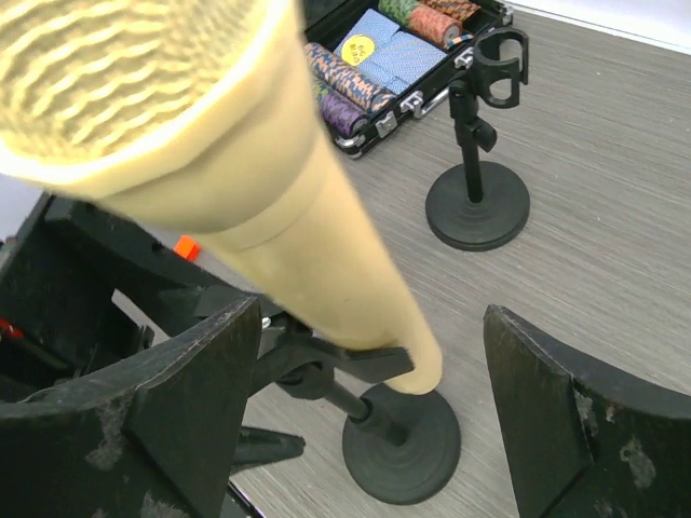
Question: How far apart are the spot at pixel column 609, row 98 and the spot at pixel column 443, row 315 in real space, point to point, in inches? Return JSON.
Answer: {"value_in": 13.3}

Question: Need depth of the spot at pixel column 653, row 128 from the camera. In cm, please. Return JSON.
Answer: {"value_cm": 50.3}

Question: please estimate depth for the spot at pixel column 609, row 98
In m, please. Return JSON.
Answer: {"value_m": 0.537}

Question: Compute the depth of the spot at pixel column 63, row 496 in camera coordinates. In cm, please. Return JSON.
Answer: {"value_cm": 6.4}

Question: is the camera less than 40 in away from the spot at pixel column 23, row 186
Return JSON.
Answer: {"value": true}

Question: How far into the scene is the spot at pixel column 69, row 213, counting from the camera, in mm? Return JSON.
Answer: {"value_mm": 190}

